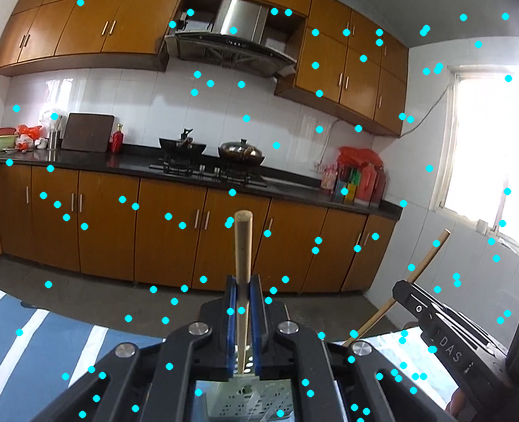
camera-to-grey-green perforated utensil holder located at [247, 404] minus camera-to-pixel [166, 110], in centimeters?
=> -137.7
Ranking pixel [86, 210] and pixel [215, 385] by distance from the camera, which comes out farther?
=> pixel [86, 210]
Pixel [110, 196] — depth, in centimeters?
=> 113.2
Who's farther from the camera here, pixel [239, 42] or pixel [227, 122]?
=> pixel [227, 122]
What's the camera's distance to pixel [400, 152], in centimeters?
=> 182.3
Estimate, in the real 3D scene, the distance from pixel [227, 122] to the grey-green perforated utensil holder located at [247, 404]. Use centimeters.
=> 181.1
